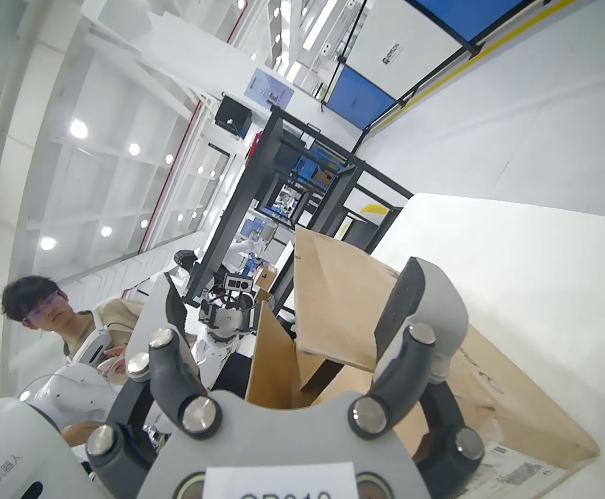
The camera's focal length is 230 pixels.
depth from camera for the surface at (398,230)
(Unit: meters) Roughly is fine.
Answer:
It's 0.63 m away.
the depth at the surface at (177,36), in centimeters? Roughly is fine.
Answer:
It's about 325 cm away.
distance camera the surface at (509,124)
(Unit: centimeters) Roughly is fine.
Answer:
111 cm from the camera.
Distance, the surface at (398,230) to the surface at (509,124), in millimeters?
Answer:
Looks like 1153 mm.
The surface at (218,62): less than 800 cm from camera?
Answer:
yes
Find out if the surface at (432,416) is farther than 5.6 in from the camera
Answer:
no
